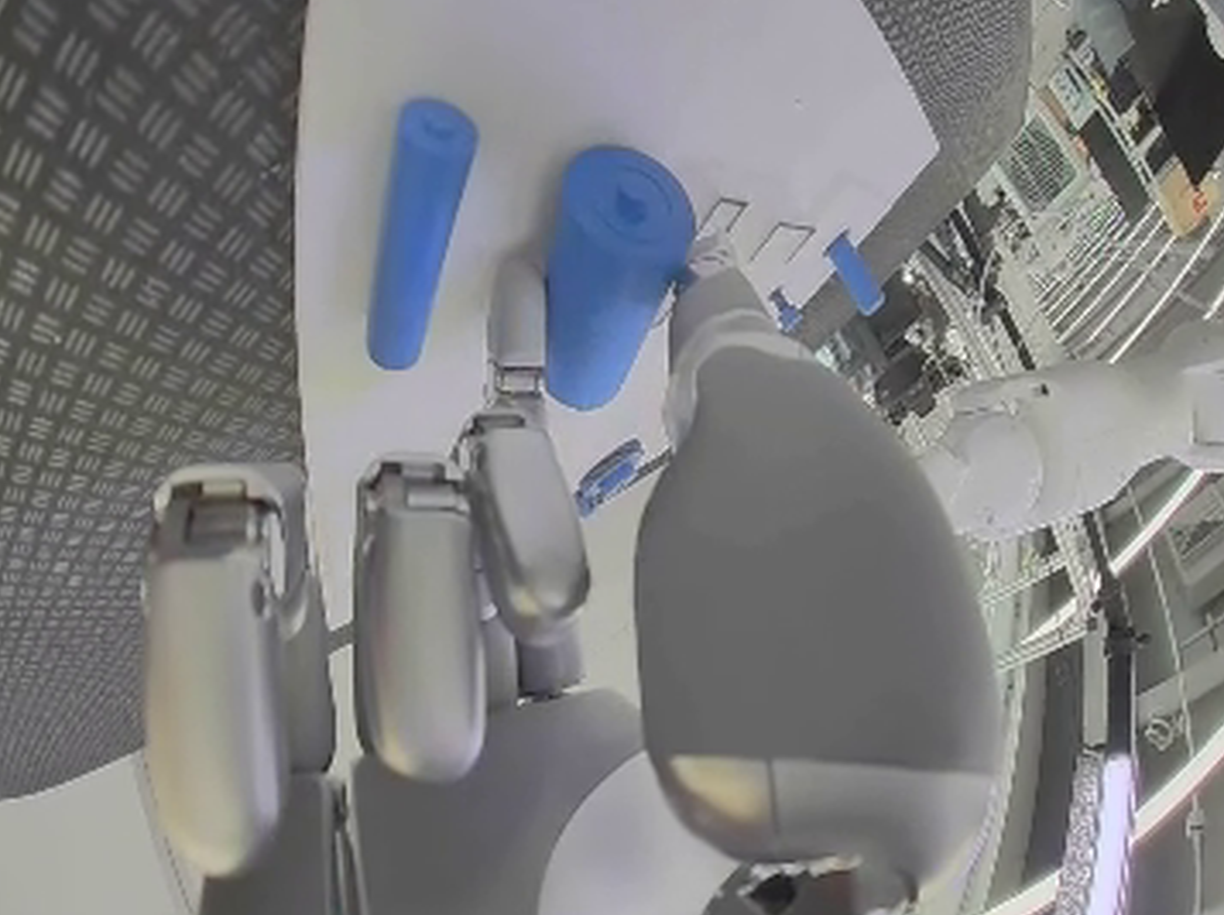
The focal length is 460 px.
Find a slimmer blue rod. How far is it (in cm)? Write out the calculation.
Pixel: (420, 227)
Opposite edges: (399, 367), (441, 100)
Size in the image = sqrt((441 - 399)^2 + (367 - 100)^2) = 270 px
True size ≈ 4.8 cm
Depth = focal length * true size / size in the image = 460 * 4.8 / 270 = 8.2 cm
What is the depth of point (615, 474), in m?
0.38
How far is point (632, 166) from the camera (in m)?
0.11
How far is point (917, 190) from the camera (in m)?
0.32
